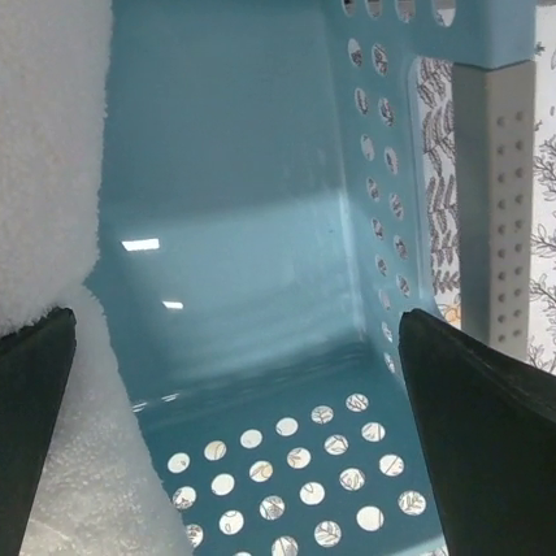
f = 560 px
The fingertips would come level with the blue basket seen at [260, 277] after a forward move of 2.0 in.
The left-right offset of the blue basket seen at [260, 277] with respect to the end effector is 0.3 in to the right.
